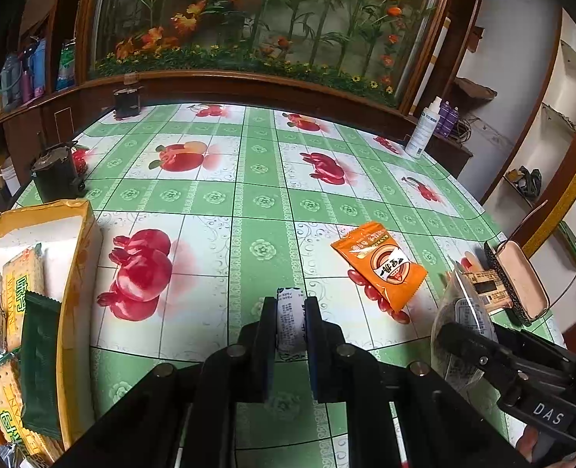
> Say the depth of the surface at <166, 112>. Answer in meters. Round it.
0.40 m
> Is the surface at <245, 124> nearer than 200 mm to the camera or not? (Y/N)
N
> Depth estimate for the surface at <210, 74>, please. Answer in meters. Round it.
0.88 m
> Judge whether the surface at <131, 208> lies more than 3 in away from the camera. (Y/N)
Y
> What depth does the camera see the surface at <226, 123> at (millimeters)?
395 mm
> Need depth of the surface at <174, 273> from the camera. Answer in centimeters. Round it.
17 cm
